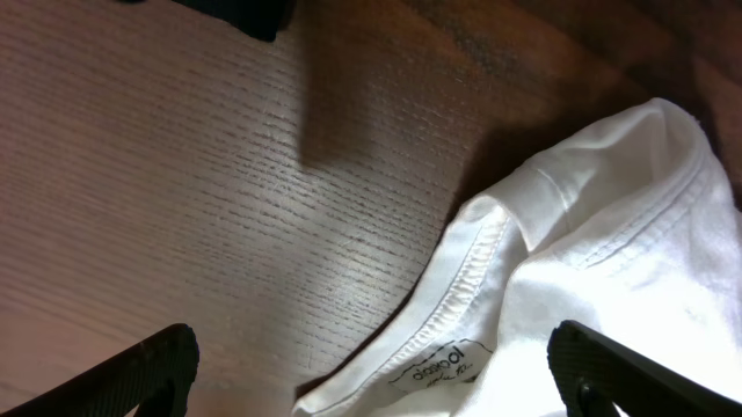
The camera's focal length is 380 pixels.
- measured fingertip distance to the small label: 0.10 meters
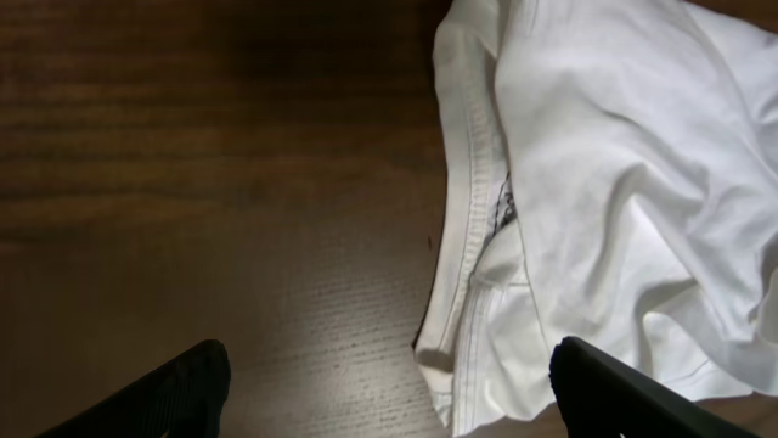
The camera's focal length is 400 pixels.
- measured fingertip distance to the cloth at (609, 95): 0.17 meters
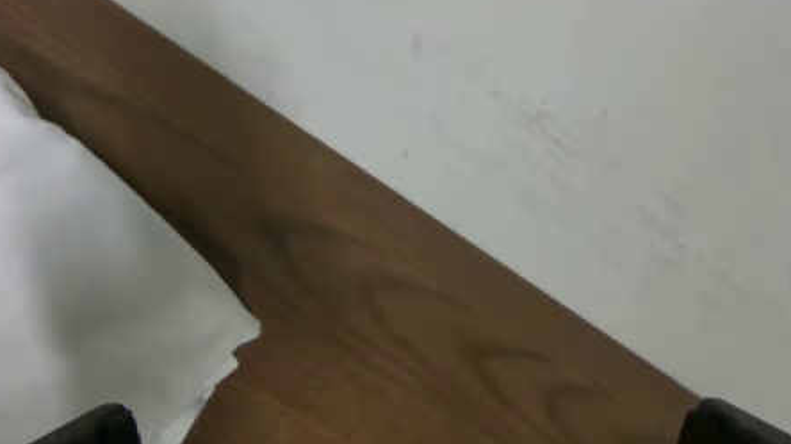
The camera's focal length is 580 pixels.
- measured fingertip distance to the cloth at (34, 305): 0.22 meters
